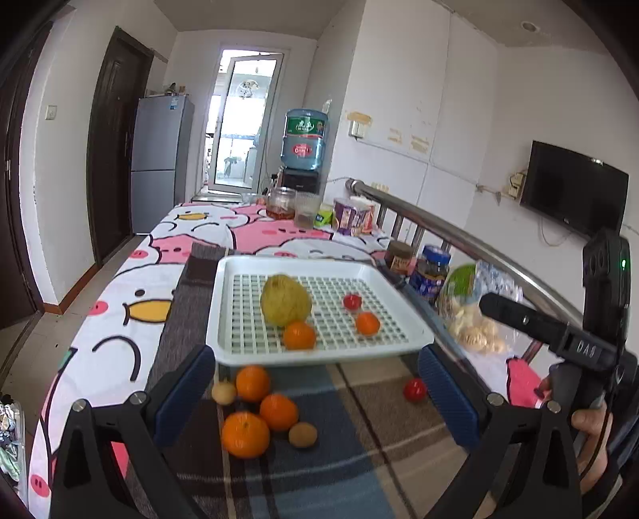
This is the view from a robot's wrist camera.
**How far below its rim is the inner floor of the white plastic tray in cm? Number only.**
2.7

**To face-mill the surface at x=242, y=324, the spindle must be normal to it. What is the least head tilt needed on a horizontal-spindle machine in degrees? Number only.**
89

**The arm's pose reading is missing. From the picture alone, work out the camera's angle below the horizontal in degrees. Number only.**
24

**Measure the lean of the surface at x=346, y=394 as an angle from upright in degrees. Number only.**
90

